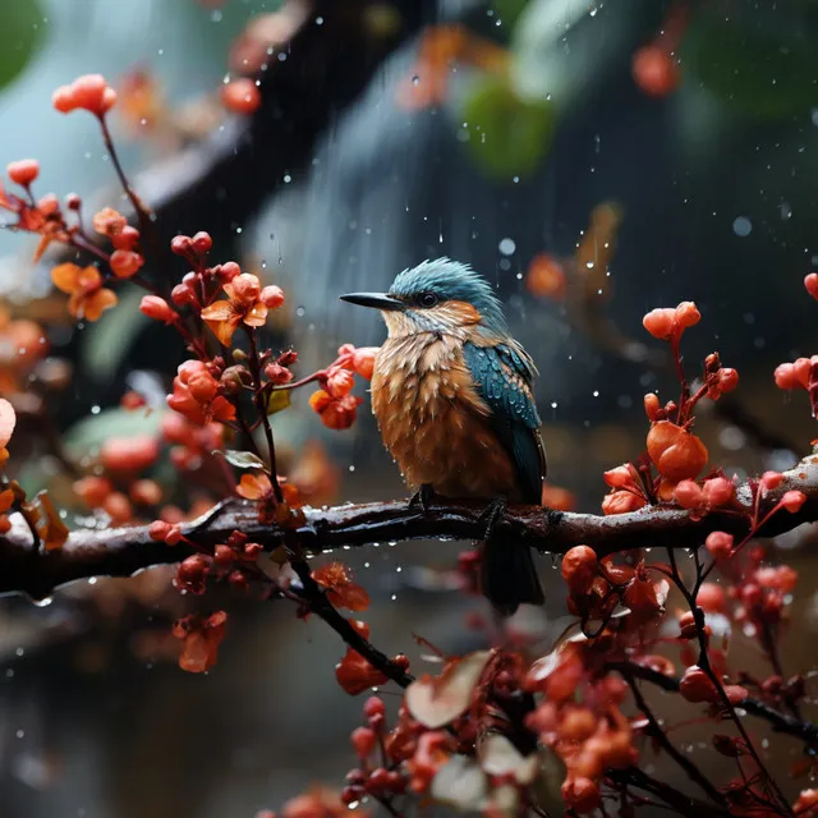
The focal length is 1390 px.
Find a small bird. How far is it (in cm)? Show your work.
Location: (459, 407)
Endpoints: (418, 266), (523, 601)
Size in pixels = √((523 − 418)² + (601 − 266)²) = 351 px
Actual size ≈ 13.8 cm
Depth = focal length × actual size / size in pixels = 1390 × 13.8 / 351 = 54.6 cm
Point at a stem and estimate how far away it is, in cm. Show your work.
Location: (722, 694)
Endpoints: (669, 548), (789, 814)
Size in pixels = √((789 − 669)² + (814 − 548)²) = 292 px
Actual size ≈ 9.8 cm
Depth = focal length × actual size / size in pixels = 1390 × 9.8 / 292 = 46.7 cm
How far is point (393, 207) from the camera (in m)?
0.598
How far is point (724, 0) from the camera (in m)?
0.598
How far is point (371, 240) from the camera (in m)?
0.598
